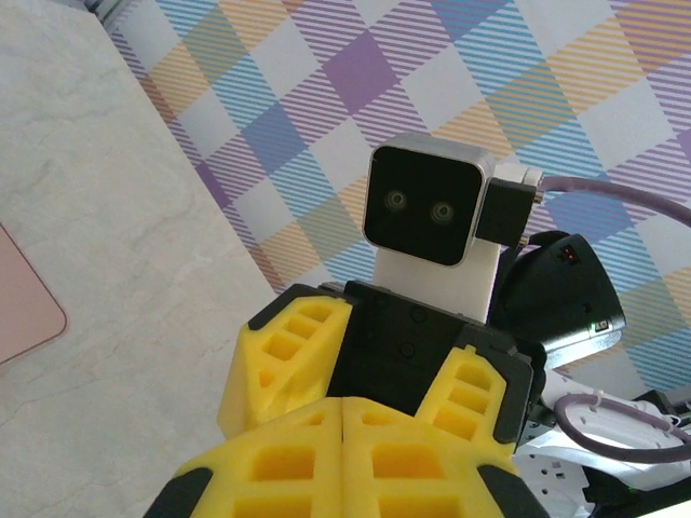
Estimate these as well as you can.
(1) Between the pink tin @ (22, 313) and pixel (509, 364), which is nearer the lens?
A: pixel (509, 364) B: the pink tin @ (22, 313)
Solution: A
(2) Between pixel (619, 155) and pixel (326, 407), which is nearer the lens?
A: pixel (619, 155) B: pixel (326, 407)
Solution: B
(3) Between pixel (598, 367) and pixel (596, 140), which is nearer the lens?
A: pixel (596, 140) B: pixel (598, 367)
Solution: A
